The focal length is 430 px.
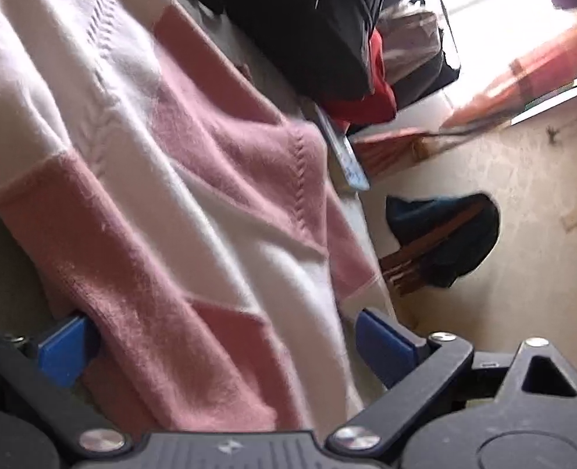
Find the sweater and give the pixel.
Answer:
(141, 121)

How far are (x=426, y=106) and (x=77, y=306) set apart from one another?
2.477m

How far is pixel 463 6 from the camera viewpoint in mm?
2674

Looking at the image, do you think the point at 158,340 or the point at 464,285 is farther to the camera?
the point at 464,285

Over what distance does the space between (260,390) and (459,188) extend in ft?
6.520

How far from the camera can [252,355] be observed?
0.246 m

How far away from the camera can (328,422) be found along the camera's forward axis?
33.2cm

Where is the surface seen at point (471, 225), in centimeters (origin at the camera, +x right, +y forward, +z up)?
(65.0, 144.0, 2.5)

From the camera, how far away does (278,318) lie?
32.4cm

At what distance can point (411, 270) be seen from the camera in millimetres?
1598

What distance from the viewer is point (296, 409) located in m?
0.265

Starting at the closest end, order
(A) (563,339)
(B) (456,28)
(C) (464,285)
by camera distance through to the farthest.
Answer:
1. (A) (563,339)
2. (C) (464,285)
3. (B) (456,28)

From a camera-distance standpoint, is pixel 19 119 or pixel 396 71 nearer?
pixel 19 119

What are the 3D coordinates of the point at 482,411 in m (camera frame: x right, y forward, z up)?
(0.035, 0.068, -0.032)

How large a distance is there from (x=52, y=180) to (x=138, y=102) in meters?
0.142

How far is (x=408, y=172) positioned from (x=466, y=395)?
2.225m

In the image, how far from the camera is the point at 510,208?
1.839m

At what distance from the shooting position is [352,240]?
0.515 meters
